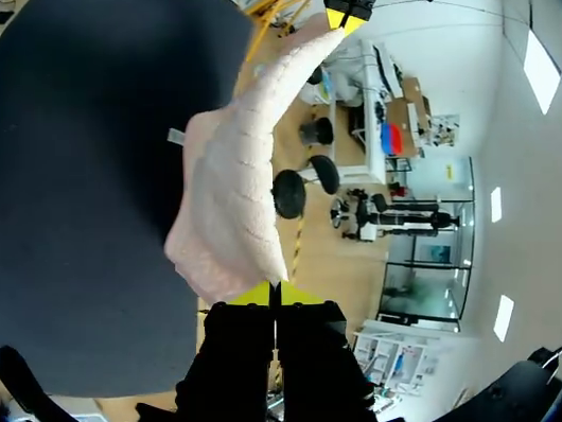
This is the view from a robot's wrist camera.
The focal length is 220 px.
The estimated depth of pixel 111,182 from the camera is 0.33 m.
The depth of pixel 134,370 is 0.33 m.
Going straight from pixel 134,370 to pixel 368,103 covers 1.98 m.
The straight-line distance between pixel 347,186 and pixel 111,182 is 2.53 m.
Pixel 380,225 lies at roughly 2.54 m from the camera.
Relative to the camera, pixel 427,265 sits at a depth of 3.53 m.
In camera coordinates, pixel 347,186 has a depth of 2.59 m.
